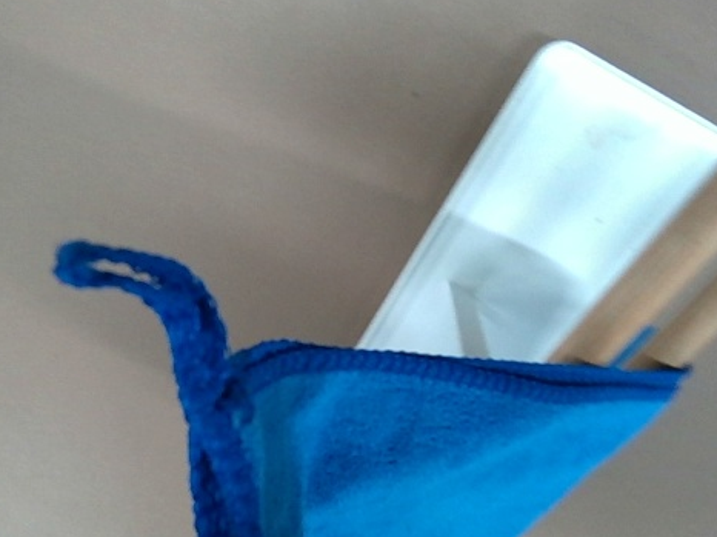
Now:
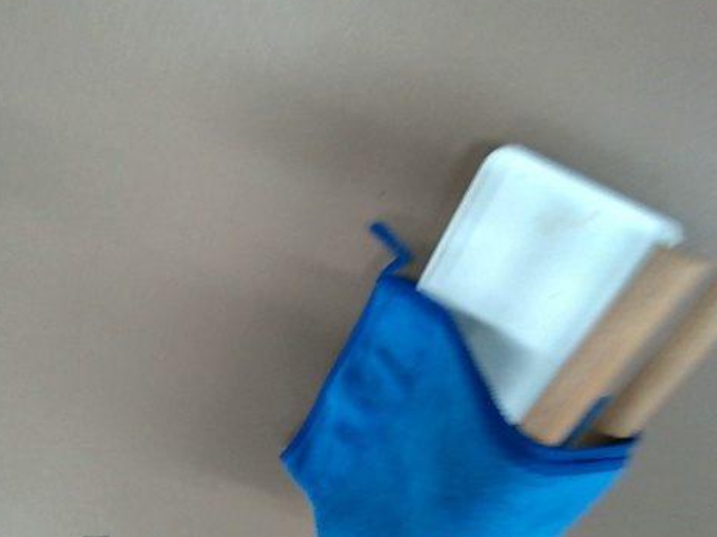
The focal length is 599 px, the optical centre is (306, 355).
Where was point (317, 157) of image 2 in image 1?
[346, 51]
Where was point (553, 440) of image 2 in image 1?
[602, 361]
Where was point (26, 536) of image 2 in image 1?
[26, 459]
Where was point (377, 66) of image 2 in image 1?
out of view
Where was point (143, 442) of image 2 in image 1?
[148, 365]
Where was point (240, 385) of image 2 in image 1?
[252, 307]
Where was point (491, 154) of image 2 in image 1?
[542, 50]
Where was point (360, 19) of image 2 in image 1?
out of view
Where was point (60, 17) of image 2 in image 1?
out of view
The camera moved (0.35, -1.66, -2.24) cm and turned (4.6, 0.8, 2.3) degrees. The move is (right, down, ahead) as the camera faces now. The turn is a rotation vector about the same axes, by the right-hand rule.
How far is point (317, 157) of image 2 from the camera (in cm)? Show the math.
Match in image 1: (346, 51)
Lens distortion: small
Without the rotation = (346, 51) rotated by (-4.6, -0.8, -2.3) degrees = (325, 108)
Disparity in y = 108 - 157 = -49 px
Pixels from centre = 108 - 355 = -247 px
Depth = (focal length * move down - pixels from centre * move ahead) / disparity = (599 * (-1.66) - (-247) * (-2.24)) / (-49) = (-994.34 - 553.28) / (-49) = -1547.62 / (-49) = 31.6 cm
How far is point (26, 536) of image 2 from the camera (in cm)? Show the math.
Match in image 1: (26, 459)
Lens distortion: small
Without the rotation = (26, 459) rotated by (-4.6, -0.8, -2.3) degrees = (16, 522)
Disparity in y = 522 - 536 = -14 px
Pixels from centre = 522 - 355 = 167 px
Depth = (focal length * move down - pixels from centre * move ahead) / disparity = (599 * (-1.66) - 167 * (-2.24)) / (-14) = (-994.34 - (-374.08)) / (-14) = -620.26 / (-14) = 44.3 cm
